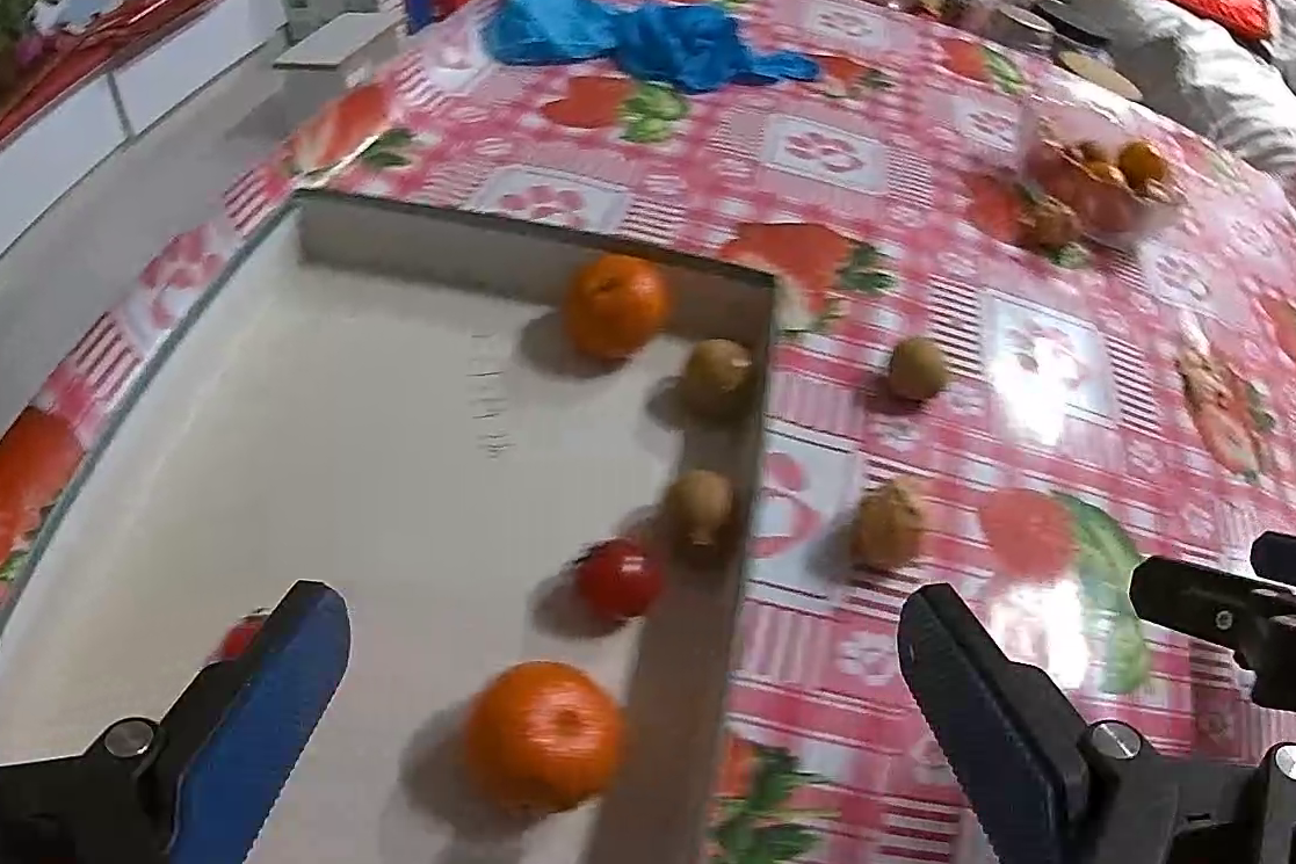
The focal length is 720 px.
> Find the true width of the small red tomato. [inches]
1.0
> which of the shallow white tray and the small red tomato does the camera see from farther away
shallow white tray
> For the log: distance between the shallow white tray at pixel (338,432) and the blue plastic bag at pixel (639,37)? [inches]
13.9
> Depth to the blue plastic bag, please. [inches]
17.9
